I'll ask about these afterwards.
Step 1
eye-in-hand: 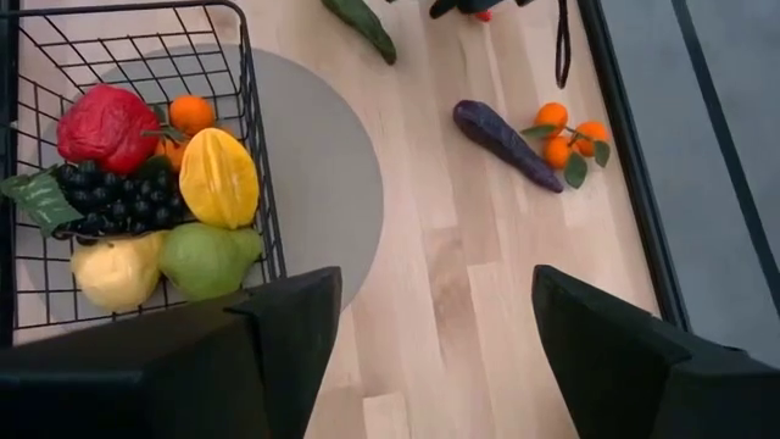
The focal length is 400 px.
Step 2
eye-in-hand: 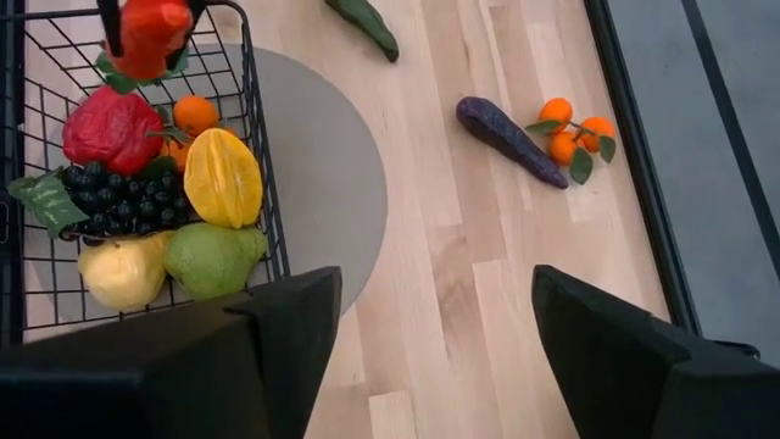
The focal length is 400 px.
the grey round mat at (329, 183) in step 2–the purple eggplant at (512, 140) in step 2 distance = 22.4 cm
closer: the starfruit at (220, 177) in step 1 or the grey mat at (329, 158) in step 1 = the starfruit
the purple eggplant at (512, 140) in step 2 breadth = 3.6 cm
